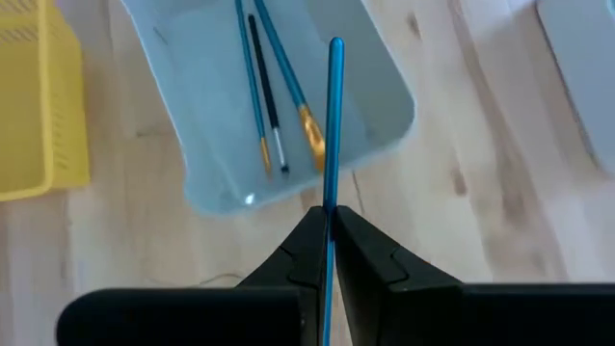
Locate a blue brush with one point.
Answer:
[334,124]

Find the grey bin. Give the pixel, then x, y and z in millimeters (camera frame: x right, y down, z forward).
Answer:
[384,69], at (52, -70, 214)

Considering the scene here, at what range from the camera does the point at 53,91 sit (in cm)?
20.5

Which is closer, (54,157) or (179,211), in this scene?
(54,157)

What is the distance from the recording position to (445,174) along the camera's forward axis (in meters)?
0.256

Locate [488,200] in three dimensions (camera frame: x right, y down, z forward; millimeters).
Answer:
(147, 23, 254)

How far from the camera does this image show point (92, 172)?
0.796ft

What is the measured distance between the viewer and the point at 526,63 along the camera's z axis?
0.909 ft

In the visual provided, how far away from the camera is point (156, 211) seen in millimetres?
240

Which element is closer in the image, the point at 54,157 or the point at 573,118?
the point at 54,157

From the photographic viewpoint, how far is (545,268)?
0.798 feet

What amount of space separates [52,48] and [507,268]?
1.205ft

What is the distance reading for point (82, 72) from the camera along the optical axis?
25.7cm

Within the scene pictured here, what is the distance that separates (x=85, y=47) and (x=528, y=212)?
0.393m

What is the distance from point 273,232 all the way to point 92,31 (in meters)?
0.229

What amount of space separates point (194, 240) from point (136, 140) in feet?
0.304

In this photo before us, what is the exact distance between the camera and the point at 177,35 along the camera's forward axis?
0.264m

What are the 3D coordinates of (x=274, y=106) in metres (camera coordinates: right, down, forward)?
(-0.027, -0.054, 0.254)
